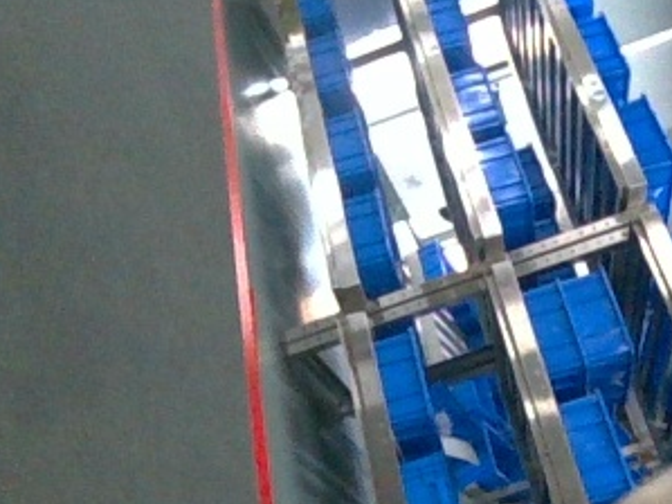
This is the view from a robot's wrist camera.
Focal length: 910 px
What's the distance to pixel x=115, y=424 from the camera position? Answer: 500 millimetres
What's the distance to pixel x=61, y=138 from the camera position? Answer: 568 millimetres
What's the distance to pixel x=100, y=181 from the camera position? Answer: 595 millimetres
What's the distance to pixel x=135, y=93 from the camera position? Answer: 710 millimetres
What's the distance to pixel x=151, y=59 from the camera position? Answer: 769 millimetres
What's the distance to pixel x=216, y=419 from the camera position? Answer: 627 millimetres
